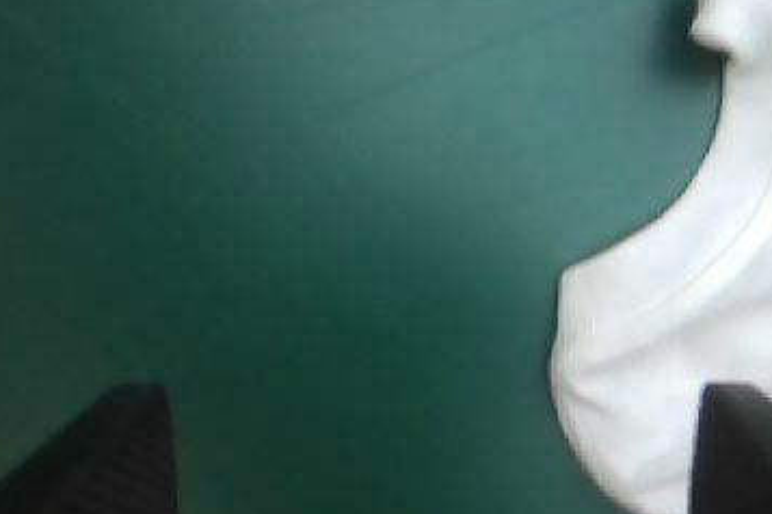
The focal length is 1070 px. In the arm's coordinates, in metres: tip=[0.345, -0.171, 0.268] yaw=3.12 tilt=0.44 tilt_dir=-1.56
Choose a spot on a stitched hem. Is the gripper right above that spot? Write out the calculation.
Stitched hem: pixel (734, 201)
Where the gripper would land: (451, 337)
Offset right in the image ≈ 0.082 m
Offset up in the image ≈ 0.036 m
Image right, in the arm's axes = (cos(yaw), sin(yaw)) = (cos(3.12), sin(3.12)) = (-1.000, 0.022)
Image up, in the arm's axes = (-sin(yaw), cos(yaw)) = (-0.022, -1.000)
Move = offset right · image right + offset up · image up = 0.082 · (-1.000, 0.022) + 0.036 · (-0.022, -1.000) = (-0.083, -0.034) m
New position = tip + move = (0.345, -0.171) + (-0.083, -0.034) = (0.262, -0.205) m
Length of the move = √((-0.083)² + (-0.034)²) = 0.090 m
Lined up (within 0.02 m)? 0.090 ≥ 0.02, so no
